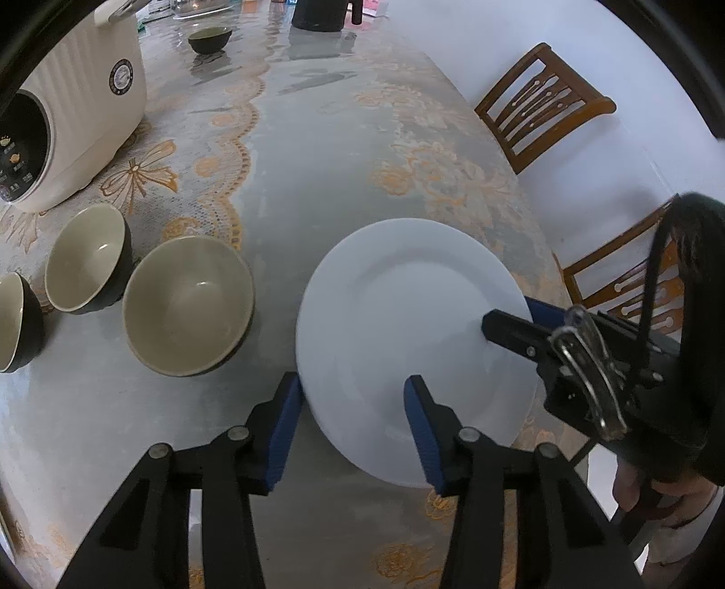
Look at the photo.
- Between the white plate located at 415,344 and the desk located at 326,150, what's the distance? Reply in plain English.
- It's about 14.8 centimetres.
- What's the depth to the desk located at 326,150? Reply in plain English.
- Estimated at 17.9 centimetres.
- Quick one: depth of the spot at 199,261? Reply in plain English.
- 10.9 centimetres, roughly.
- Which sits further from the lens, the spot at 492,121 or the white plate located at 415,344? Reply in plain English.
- The spot at 492,121 sits farther back.
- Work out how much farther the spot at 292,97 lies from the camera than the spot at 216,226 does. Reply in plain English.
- Depth difference is 5.3 centimetres.
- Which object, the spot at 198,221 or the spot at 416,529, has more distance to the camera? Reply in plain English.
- Probably the spot at 198,221.
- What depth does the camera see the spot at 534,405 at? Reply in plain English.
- The spot at 534,405 sits about 15.7 centimetres away.
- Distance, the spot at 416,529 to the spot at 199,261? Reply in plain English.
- 17.8 centimetres or so.
